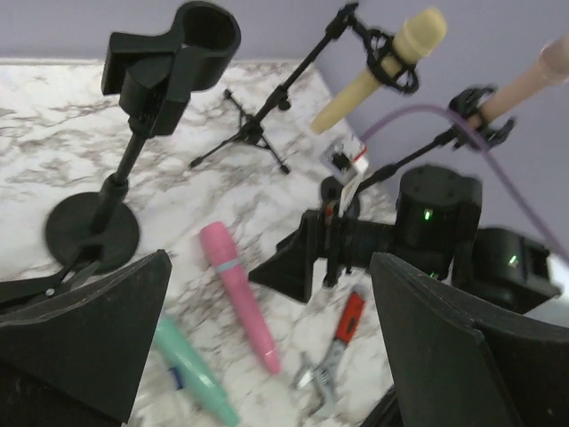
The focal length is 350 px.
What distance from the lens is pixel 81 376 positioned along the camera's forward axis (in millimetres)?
84

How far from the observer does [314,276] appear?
2.070 feet

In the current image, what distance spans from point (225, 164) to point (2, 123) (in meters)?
0.31

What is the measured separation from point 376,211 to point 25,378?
0.79 meters

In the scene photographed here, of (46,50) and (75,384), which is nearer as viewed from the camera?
(75,384)

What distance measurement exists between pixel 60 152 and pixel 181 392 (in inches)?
13.88

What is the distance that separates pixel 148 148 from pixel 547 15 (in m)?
0.71

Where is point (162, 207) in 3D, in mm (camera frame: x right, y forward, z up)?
(-184, 514, 15)

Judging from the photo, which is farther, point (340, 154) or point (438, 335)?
point (340, 154)

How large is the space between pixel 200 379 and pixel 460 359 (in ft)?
1.36

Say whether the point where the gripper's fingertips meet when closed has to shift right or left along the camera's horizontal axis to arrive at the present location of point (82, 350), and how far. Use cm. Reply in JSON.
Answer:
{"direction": "left", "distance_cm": 4.4}

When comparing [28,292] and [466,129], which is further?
[466,129]

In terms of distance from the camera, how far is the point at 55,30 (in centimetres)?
47.5

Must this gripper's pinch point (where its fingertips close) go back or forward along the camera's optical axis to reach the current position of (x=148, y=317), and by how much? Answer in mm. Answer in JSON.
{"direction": "back", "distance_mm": 22}

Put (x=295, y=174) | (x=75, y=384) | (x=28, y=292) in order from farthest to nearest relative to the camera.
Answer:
(x=295, y=174) > (x=28, y=292) > (x=75, y=384)

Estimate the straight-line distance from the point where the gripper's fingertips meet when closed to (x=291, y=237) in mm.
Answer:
325

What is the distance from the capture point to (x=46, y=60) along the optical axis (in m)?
0.50

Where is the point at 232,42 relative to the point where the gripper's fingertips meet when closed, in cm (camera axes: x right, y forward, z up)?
(-3.1, 9.0, 14.0)

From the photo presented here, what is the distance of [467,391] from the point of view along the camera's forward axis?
0.236 ft

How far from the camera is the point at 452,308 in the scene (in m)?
0.09

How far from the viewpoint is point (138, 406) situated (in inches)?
15.82

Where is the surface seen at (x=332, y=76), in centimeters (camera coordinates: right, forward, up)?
(11.9, 91.4, 37.1)

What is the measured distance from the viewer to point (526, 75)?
0.45 metres

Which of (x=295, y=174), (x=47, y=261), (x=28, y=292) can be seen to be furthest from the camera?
(x=295, y=174)

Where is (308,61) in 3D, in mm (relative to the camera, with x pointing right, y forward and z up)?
(29, 480, 216)

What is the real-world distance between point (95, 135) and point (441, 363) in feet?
1.77

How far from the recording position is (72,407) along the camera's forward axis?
81 millimetres
